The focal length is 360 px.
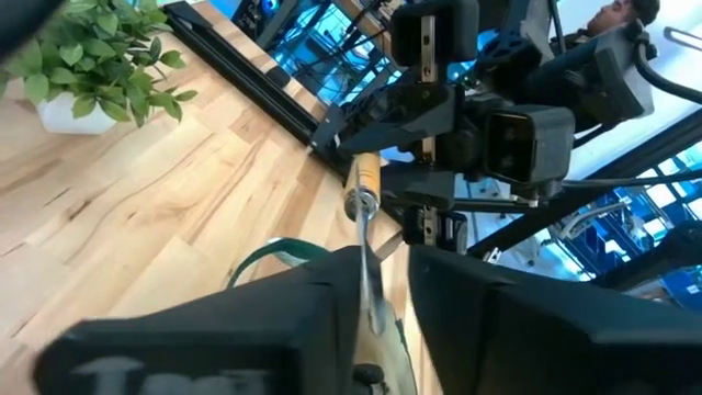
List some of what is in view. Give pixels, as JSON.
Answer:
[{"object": "blade", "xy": [372, 288]}]

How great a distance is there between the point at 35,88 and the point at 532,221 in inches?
28.98

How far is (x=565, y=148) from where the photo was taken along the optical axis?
0.732 ft

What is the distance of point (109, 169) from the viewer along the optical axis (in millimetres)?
374

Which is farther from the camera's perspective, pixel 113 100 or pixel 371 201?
pixel 113 100

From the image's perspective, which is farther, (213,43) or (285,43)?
(285,43)

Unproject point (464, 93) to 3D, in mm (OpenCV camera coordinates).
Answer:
(76, -74, 243)

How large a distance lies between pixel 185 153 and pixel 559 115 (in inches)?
16.57

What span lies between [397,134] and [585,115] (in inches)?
5.91

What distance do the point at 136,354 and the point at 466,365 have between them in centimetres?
5.1

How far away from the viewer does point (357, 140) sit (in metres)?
0.219

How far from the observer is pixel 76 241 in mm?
315

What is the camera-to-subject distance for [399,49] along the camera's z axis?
0.837 ft

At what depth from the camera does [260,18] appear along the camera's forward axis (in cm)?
210.3

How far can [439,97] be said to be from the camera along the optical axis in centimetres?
22.8

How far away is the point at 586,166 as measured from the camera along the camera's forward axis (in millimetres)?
634

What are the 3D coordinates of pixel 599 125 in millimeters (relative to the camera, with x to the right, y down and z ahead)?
(184, -56, 263)

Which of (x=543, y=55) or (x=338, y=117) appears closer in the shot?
(x=543, y=55)
